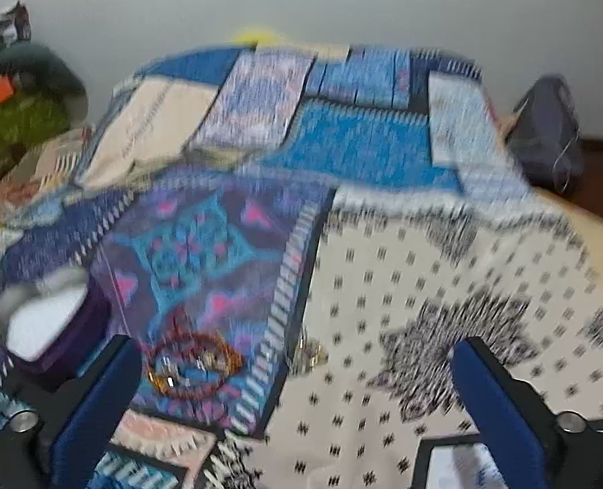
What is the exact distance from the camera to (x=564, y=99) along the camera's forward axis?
1.15 m

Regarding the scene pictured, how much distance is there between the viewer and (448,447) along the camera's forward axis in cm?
15.8

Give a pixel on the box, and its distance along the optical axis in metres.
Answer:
[56,328], 0.235 metres

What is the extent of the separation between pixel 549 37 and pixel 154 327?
166.3 cm

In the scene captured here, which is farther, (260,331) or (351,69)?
(351,69)

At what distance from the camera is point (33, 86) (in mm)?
1311

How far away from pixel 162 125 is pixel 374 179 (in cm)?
41.1

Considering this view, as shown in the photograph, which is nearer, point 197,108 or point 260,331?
point 260,331

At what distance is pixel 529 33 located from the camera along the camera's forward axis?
115.4 centimetres

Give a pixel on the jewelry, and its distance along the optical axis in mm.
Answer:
(194, 369), 247 mm

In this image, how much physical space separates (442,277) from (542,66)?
4.932 feet

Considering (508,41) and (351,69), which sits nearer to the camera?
(351,69)

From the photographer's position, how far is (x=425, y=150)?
0.56 m

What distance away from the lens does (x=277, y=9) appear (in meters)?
1.27

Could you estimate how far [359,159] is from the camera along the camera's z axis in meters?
0.54

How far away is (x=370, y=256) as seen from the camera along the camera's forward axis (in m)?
0.29

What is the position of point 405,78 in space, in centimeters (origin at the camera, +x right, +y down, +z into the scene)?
(20.0, -31.5, 66.7)

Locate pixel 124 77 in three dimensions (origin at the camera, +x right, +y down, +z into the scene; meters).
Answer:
(-0.804, -0.759, 1.499)

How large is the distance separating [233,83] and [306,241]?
1.781ft
